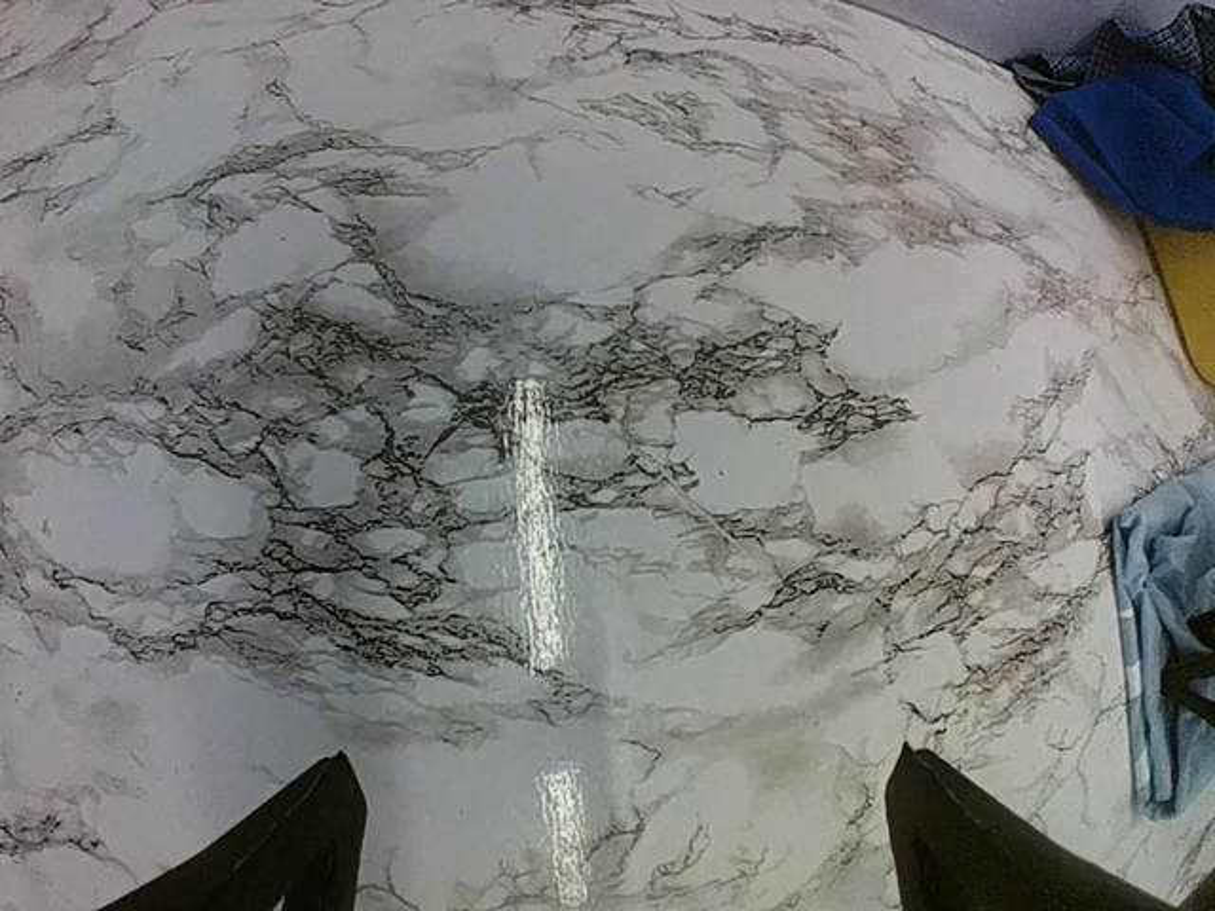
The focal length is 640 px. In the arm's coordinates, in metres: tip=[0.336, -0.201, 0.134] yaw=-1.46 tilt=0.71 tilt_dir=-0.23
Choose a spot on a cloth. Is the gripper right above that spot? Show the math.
Cloth: at (1162, 532)
Spot straight below the gripper: (526, 701)
Gap right in the picture ≈ 0.419 m
Gap up in the picture ≈ 0.057 m
Picture right, in the arm's axes = (cos(yaw), sin(yaw)) = (cos(-1.46), sin(-1.46)) = (0.111, -0.994)
Picture up, in the arm's axes = (-sin(yaw), cos(yaw)) = (0.994, 0.111)
Move = gap right × picture right + gap up × picture up = 0.419 × (0.111, -0.994) + 0.057 × (0.994, 0.111) = (0.103, -0.410) m
Goal = tip + move = (0.336, -0.201) + (0.103, -0.410) = (0.439, -0.611) m
Distance to move = √(0.103² + (-0.410)²) = 0.423 m
Lined up (within 0.02 m)? 0.423 ≥ 0.02, so no
